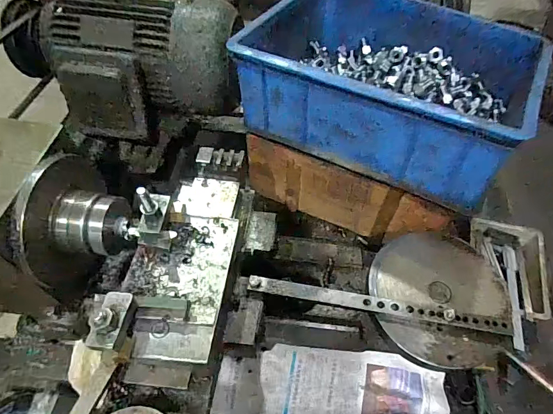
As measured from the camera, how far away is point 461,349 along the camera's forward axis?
0.435m

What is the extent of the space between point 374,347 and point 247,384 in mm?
196

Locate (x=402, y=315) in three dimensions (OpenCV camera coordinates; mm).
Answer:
(158, 136, 451)

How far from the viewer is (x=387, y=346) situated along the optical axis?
17.98 inches

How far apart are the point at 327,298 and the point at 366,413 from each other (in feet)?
0.636

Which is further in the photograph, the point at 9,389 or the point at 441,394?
the point at 9,389

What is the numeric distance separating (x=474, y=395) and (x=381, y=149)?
383mm

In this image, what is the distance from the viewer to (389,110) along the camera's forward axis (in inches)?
18.50

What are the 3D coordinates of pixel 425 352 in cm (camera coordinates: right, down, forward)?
(18.0, 17.6, 43.4)

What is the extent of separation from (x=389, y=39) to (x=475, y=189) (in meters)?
0.341

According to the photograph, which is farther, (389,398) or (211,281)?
(389,398)

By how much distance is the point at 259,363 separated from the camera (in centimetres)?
53.5

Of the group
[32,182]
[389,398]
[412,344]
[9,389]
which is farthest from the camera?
[9,389]

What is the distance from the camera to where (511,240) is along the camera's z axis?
653 millimetres

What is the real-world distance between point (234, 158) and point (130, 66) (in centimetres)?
20.1

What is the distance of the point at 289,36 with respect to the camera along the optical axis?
0.656 m

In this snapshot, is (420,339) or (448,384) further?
(448,384)

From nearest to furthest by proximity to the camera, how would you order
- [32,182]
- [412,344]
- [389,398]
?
[32,182]
[412,344]
[389,398]

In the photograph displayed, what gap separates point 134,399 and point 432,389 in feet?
1.287

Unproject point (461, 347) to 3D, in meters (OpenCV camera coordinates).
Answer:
(0.227, 0.172, 0.436)

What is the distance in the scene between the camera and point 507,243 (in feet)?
2.151

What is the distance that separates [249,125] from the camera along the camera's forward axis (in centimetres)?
60.5

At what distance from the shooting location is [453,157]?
458 millimetres
